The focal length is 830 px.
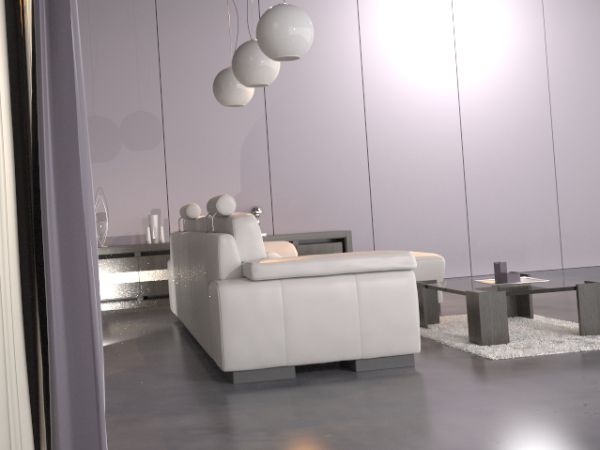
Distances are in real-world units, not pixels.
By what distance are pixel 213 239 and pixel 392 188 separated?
4.64 metres

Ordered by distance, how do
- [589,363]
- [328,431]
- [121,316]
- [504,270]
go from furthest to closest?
[121,316]
[504,270]
[589,363]
[328,431]

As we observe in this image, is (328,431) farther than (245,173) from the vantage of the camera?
No

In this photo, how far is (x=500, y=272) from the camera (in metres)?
4.66

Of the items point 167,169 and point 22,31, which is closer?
point 22,31

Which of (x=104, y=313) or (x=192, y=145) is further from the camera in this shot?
(x=192, y=145)

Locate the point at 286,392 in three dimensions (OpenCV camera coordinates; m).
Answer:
(-0.06, 0.69, 3.49)

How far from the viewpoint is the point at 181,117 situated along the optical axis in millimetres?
7834

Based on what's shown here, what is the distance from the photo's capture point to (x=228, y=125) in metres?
7.94

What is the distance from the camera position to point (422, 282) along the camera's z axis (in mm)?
5142

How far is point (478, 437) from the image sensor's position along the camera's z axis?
2.68m

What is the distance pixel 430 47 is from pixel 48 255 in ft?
22.8

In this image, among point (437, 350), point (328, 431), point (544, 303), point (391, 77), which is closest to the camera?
point (328, 431)

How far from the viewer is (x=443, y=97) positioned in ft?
27.7

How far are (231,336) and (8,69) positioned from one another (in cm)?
183

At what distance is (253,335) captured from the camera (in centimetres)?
370

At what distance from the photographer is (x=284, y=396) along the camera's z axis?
3408 mm

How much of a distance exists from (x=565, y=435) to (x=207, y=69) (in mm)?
5917

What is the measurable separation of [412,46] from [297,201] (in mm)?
1966

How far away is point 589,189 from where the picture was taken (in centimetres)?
882

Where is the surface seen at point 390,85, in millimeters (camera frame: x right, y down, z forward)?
(896, -1388, 8322)

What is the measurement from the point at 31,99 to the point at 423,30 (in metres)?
6.23

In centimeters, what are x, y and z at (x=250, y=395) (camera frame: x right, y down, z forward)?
(-21, 70, 346)
